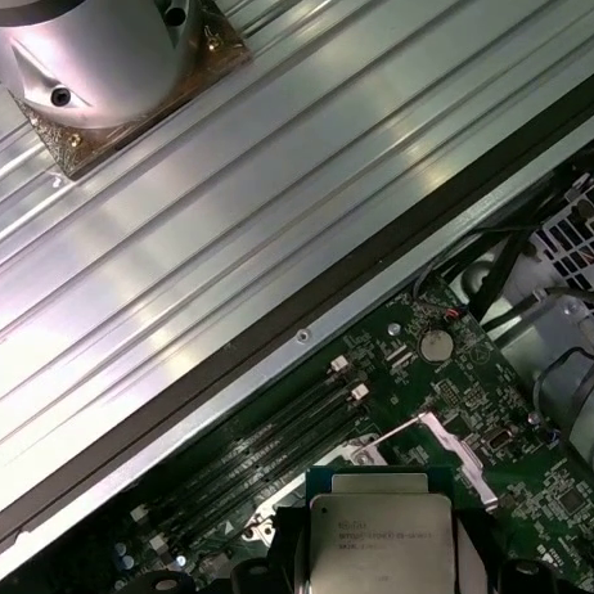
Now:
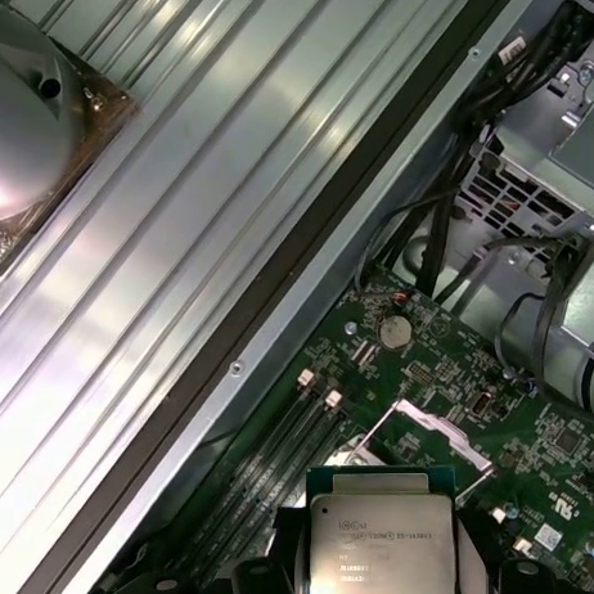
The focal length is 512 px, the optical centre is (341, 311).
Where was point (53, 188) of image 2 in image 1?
[148, 112]
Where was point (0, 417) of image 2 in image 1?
[36, 313]
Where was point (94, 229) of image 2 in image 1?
[173, 164]
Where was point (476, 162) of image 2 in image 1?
[569, 206]
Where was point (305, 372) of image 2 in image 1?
[340, 358]
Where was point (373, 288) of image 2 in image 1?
[427, 298]
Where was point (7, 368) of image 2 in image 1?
[55, 269]
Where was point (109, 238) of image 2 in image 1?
[184, 177]
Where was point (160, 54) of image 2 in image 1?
[282, 15]
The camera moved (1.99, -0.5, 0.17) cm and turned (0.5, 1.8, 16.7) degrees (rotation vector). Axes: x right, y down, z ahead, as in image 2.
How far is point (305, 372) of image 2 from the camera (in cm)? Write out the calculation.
Match in image 1: (340, 358)
Lens distortion: small
Corrected for the turn = (340, 358) rotated by (-0.5, -1.8, -16.7) degrees = (338, 363)
Disparity in x = 338 - 305 = 33 px
Pixels from centre = 338 - 341 = -3 px
Depth = (focal length × move right - pixels from centre × move ahead) / disparity = (512 × 1.99 - (-3) × 0.17) / 33 = (1018.88 - (-0.51)) / 33 = 1019.39 / 33 = 30.9 cm
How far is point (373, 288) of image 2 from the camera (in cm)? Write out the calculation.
Match in image 1: (427, 298)
Lens distortion: small
Corrected for the turn = (427, 298) rotated by (-0.5, -1.8, -16.7) degrees = (404, 281)
Disparity in x = 404 - 373 = 31 px
Pixels from centre = 404 - 341 = 63 px
Depth = (focal length × move right - pixels from centre × move ahead) / disparity = (512 × 1.99 - 63 × 0.17) / 31 = (1018.88 - 10.71) / 31 = 1008.17 / 31 = 32.5 cm
